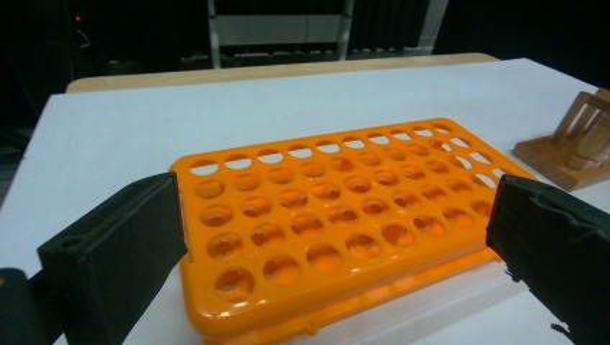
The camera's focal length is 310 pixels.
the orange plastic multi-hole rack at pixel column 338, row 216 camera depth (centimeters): 19.1
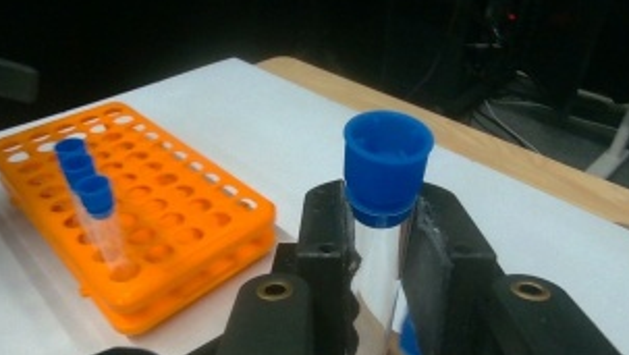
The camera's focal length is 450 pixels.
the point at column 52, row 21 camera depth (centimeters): 104.1
